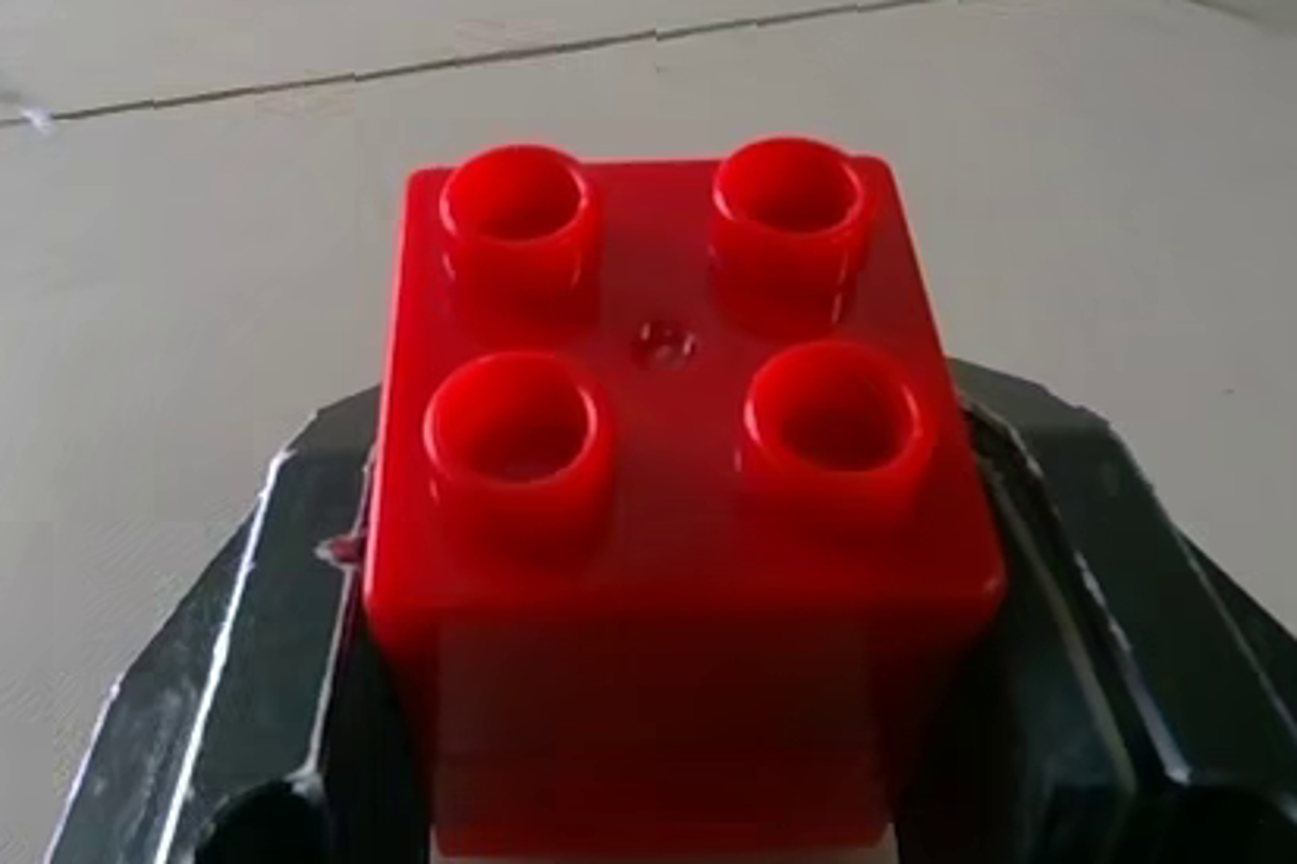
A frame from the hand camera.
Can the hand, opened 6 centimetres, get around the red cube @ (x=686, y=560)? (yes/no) yes
